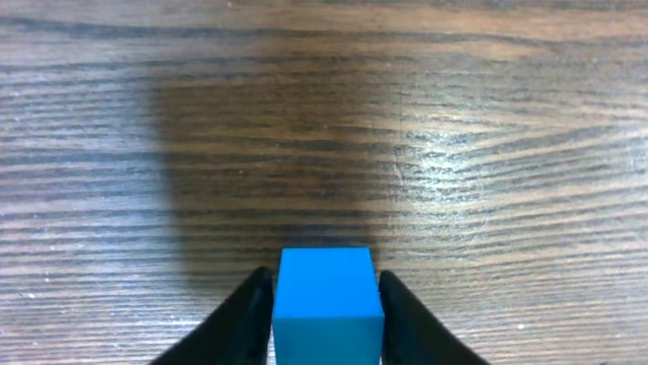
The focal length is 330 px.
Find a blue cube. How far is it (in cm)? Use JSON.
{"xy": [329, 315], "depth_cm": 7.3}
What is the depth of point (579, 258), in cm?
10.1
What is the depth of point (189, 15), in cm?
7.1
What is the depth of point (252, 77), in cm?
7.7
